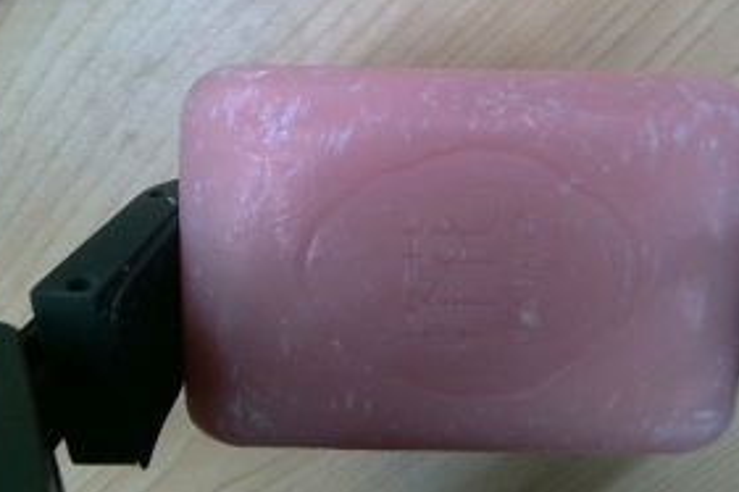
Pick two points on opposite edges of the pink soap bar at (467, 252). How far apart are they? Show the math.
True size ≈ 4.8 cm
Edge pixels: (465, 449), (470, 73)
Size in pixels = √((470 − 465)² + (449 − 73)²) = 376 px
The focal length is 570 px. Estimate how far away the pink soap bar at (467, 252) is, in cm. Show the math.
Depth = focal length × true size ÷ size in pixels = 570 × 4.8 ÷ 376 = 7.3 cm
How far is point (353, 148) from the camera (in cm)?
6.9
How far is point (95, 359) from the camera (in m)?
0.065
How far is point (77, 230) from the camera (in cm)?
13.1
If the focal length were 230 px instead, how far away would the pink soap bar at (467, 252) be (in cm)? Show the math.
Depth = focal length × true size ÷ size in pixels = 230 × 4.8 ÷ 376 = 2.9 cm
